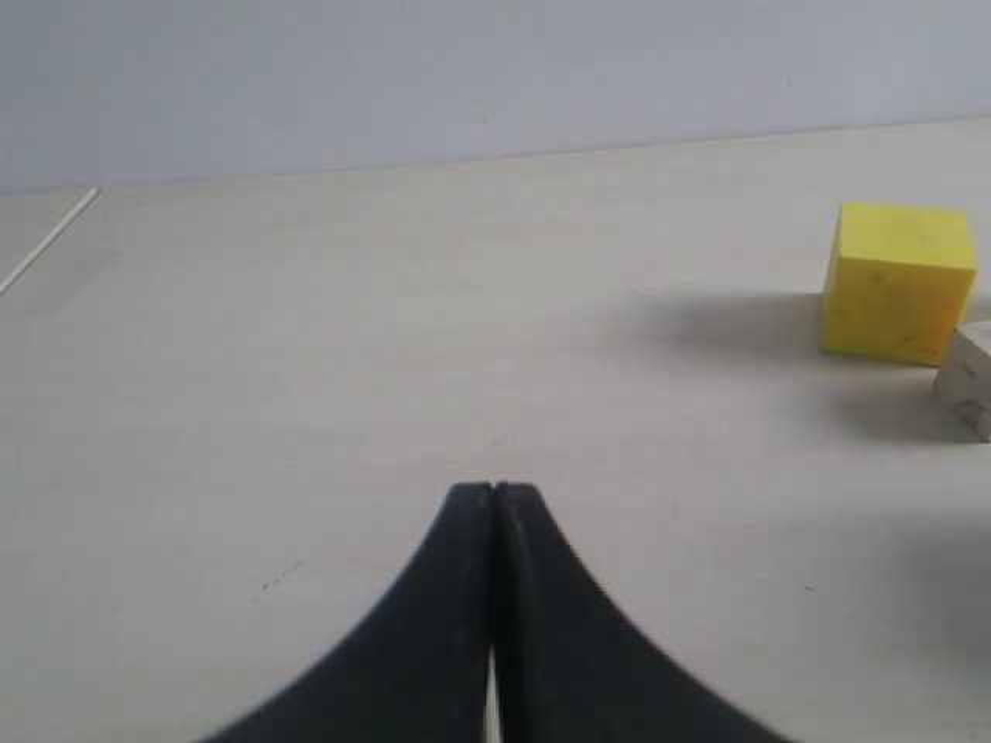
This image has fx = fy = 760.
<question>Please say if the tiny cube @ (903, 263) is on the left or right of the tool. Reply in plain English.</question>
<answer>Right for the tiny cube @ (903, 263).</answer>
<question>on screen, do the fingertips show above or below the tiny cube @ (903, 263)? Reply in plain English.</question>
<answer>In the shot, the fingertips are below the tiny cube @ (903, 263).</answer>
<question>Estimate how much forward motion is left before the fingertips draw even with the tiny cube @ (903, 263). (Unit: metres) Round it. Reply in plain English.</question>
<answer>Roughly 0.26 m.</answer>
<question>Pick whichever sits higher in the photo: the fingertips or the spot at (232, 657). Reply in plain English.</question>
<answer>In the photo, the fingertips appear higher than the spot at (232, 657).</answer>
